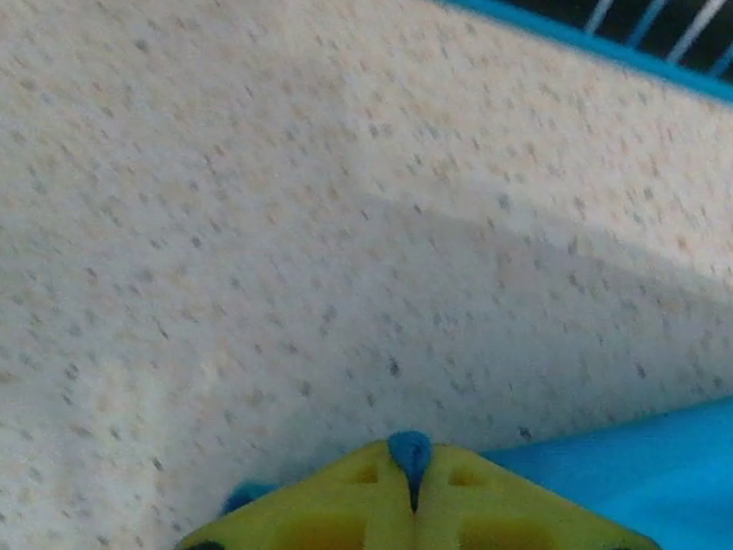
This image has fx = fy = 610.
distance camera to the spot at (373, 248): 20cm
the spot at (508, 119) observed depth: 22cm
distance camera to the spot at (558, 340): 19cm
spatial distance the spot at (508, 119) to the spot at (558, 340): 8cm
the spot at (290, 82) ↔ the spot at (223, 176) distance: 4cm
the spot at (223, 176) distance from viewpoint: 21cm
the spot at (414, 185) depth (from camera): 21cm
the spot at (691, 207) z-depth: 21cm
